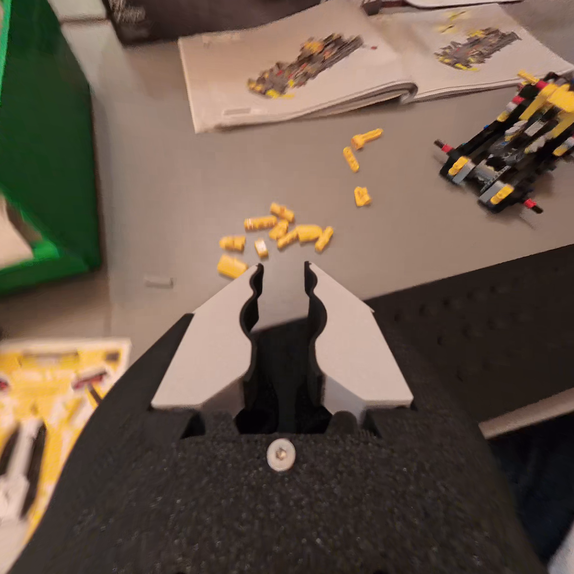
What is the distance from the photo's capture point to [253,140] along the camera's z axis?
10.64 inches

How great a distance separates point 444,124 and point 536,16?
1.142ft

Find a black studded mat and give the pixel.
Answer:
(481, 326)

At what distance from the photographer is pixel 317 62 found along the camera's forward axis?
0.313 meters

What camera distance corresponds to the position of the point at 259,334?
17.6cm

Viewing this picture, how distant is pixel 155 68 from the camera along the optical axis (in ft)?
1.008

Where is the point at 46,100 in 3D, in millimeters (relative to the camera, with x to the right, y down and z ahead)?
(-181, -141, 181)

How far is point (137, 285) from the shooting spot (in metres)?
0.204

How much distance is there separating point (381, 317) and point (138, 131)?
32.3cm

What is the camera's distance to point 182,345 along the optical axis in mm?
79

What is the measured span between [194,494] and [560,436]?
0.338 meters

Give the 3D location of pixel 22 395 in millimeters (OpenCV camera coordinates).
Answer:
(-188, 77, 171)

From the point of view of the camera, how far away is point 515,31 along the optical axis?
1.229 feet

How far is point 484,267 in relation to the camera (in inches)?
8.17

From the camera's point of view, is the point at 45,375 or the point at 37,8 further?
the point at 37,8

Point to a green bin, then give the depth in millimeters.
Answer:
(46, 155), 164 millimeters

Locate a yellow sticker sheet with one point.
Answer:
(46,404)

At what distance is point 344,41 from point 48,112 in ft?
1.150

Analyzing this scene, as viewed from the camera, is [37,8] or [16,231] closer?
[16,231]
